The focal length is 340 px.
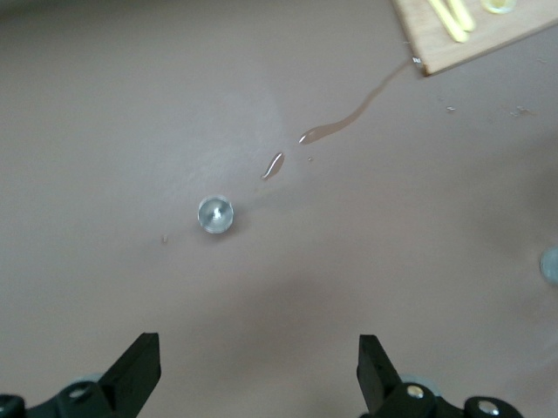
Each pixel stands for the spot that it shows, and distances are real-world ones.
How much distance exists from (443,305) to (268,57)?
0.560m

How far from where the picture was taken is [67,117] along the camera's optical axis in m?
0.535

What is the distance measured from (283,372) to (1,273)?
488mm

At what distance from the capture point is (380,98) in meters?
0.611

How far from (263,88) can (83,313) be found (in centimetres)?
47.9

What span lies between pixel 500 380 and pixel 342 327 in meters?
0.350

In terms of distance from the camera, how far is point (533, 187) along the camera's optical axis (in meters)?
0.664

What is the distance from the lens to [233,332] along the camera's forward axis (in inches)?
22.96

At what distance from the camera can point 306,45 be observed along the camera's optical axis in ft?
1.931

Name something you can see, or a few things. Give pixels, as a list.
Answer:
- metal jigger (214,214)

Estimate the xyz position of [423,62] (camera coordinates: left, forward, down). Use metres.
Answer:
(-0.254, 0.603, -0.271)

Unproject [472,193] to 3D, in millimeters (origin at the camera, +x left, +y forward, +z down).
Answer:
(-365, 644, -37)

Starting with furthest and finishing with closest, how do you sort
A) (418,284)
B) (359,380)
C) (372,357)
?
(418,284) → (359,380) → (372,357)

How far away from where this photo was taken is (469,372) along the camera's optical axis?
0.654 meters

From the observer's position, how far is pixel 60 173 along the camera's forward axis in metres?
0.536

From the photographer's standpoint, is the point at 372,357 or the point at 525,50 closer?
the point at 372,357

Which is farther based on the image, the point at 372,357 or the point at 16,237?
the point at 16,237

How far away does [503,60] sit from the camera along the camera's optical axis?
64.5 cm
